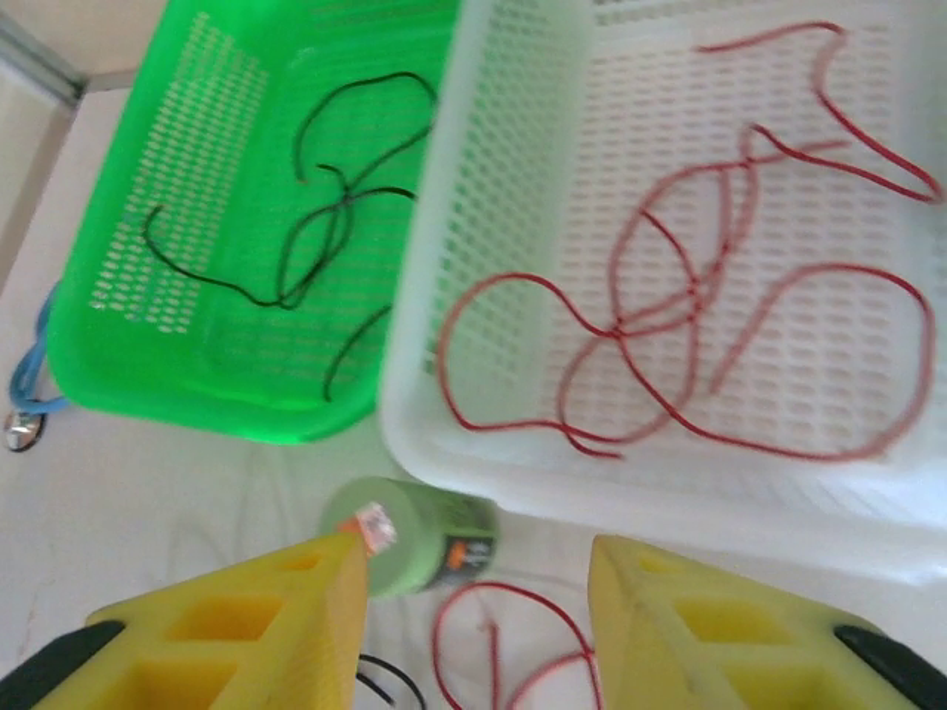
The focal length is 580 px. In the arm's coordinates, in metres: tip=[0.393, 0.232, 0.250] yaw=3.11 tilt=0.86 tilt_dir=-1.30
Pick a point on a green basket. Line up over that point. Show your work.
Green basket: at (150, 340)
Spot straight below the gripper: (625, 562)
Gap right in the image ≈ -0.315 m
Gap up in the image ≈ 0.147 m
Image right, in the arm's axes = (cos(yaw), sin(yaw)) = (cos(3.11), sin(3.11)) = (-1.000, 0.032)
Image up, in the arm's axes = (-sin(yaw), cos(yaw)) = (-0.032, -1.000)
Move = gap right · image right + gap up · image up = -0.315 · (-1.000, 0.032) + 0.147 · (-0.032, -1.000) = (0.310, -0.157) m
Goal = tip + move = (0.393, 0.232) + (0.310, -0.157) = (0.703, 0.075) m
Distance to move = √(0.310² + (-0.157)²) = 0.347 m
Lined up before moving (within 0.02 m)? 0.347 ≥ 0.02, so no
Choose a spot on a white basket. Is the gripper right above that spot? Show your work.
White basket: at (577, 102)
Spot straight below the gripper: (625, 562)
Gap right in the image ≈ -0.006 m
Gap up in the image ≈ 0.285 m
Image right, in the arm's axes = (cos(yaw), sin(yaw)) = (cos(3.11), sin(3.11)) = (-1.000, 0.032)
Image up, in the arm's axes = (-sin(yaw), cos(yaw)) = (-0.032, -1.000)
Move = gap right · image right + gap up · image up = -0.006 · (-1.000, 0.032) + 0.285 · (-0.032, -1.000) = (-0.003, -0.285) m
Goal = tip + move = (0.393, 0.232) + (-0.003, -0.285) = (0.390, -0.053) m
Distance to move = √((-0.003)² + (-0.285)²) = 0.285 m
Lined up (within 0.02 m)? 0.285 ≥ 0.02, so no
